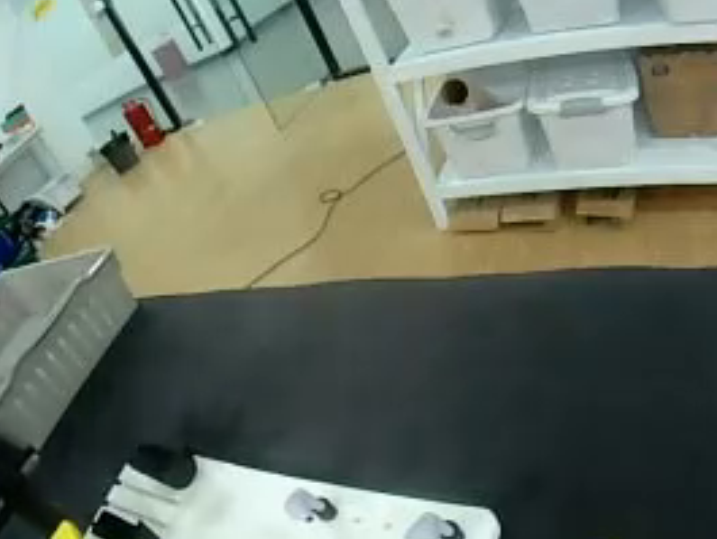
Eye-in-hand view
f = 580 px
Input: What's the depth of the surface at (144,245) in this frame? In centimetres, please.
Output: 285.3 cm
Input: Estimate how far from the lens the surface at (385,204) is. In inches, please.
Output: 84.3 in
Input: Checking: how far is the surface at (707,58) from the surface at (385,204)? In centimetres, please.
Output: 125.2 cm
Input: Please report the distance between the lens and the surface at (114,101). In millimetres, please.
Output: 4417 mm
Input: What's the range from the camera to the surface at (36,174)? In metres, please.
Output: 4.167 m
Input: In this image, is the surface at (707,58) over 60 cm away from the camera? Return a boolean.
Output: true
